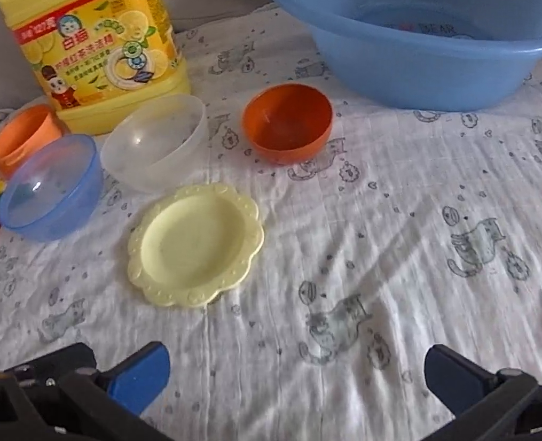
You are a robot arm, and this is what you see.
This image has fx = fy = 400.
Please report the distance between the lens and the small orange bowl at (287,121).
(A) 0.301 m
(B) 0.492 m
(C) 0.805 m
(A) 0.301 m
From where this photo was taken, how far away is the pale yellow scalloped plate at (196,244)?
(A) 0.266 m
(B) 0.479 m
(A) 0.266 m
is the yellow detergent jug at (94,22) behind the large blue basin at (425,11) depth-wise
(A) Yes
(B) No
(B) No
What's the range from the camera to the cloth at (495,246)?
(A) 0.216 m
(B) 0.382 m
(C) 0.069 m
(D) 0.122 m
(A) 0.216 m
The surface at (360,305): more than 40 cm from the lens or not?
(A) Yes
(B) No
(B) No
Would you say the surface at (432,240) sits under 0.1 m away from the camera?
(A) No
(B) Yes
(A) No
